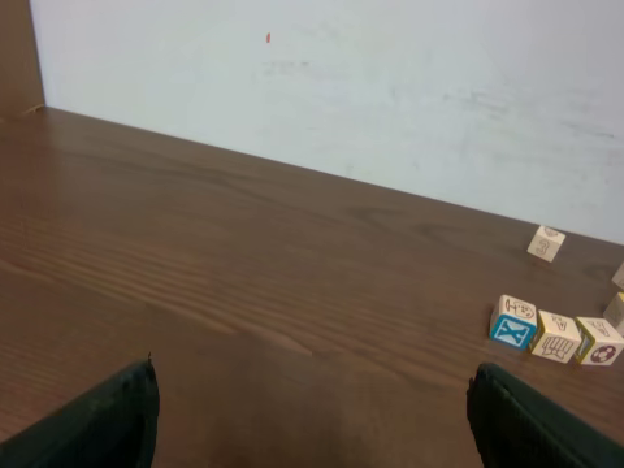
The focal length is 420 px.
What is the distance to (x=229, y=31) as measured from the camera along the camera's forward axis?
558 millimetres

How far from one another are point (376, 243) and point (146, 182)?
0.286 m

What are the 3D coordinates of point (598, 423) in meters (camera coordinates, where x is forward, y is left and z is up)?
(0.312, -0.215, -0.142)

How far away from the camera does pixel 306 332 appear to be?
34.4cm

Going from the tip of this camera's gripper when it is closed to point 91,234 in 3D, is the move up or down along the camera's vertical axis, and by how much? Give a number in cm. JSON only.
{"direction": "up", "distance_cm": 3.3}

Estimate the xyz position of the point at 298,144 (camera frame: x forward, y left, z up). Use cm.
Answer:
(61.1, 2.0, 12.9)

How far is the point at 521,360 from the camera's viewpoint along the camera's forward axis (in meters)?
0.356

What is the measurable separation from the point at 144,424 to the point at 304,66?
21.16 inches

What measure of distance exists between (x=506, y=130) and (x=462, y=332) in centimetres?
30.1

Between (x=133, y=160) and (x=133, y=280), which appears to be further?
(x=133, y=160)

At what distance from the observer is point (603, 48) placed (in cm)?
47.9

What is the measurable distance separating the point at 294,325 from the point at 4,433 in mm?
198

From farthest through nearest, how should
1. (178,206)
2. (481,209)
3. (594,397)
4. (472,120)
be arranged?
(481,209) > (472,120) > (178,206) > (594,397)

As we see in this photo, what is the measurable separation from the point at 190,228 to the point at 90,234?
0.095m

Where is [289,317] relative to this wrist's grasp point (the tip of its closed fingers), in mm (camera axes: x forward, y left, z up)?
(260, 19, -37)

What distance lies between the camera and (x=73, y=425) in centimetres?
6.5

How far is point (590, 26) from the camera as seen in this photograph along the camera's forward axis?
1.549 feet

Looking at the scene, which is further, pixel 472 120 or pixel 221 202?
pixel 472 120

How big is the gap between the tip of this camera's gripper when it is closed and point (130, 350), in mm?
249

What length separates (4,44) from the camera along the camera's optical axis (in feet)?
1.888

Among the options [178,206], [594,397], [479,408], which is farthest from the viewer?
[178,206]

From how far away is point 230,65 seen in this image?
0.579 metres

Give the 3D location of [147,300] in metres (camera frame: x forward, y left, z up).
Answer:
(0.346, 0.135, -0.055)

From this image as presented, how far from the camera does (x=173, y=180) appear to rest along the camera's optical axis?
0.532m

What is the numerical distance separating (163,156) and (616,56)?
577 millimetres

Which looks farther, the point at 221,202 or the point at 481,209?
the point at 481,209

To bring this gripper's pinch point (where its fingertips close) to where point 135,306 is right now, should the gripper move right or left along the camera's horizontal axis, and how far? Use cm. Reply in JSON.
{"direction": "left", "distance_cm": 14.1}
